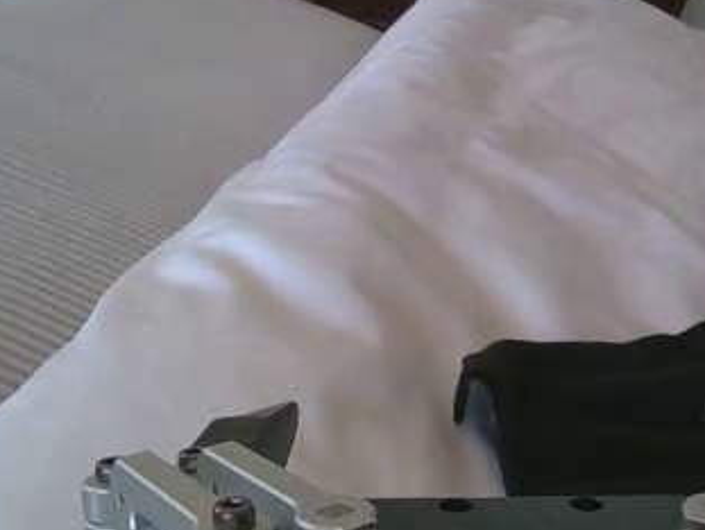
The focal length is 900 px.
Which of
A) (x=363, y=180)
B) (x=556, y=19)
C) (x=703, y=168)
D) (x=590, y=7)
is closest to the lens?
(x=363, y=180)

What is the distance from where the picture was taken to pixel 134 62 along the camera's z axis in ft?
3.21

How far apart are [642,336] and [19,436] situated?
0.25 metres

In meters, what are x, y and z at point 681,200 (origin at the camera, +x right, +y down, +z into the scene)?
(0.212, -0.041, 0.556)

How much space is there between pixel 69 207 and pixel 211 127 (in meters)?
0.23

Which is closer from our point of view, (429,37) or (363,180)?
(363,180)

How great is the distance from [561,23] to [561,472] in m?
0.78

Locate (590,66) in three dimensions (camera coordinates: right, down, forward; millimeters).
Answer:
(224, -187, 813)

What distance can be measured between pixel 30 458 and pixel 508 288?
21.3 cm

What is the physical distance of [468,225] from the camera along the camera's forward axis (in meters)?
0.43

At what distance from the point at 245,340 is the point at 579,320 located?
156mm

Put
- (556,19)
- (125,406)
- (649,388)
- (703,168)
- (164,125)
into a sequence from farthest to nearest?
(556,19)
(164,125)
(703,168)
(649,388)
(125,406)

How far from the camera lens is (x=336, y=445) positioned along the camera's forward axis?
264 mm

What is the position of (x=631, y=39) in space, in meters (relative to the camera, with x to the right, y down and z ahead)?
(0.316, -0.255, 0.972)

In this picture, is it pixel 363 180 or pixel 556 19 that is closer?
pixel 363 180

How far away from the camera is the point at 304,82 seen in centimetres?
109.2

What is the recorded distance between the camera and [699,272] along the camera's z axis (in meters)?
0.46

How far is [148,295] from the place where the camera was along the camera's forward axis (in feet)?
1.13

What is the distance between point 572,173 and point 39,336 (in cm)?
33.4

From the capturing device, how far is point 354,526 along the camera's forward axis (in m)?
0.13

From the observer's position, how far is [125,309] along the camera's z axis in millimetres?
335

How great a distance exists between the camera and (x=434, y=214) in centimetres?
43.5

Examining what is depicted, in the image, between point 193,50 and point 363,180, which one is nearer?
point 363,180
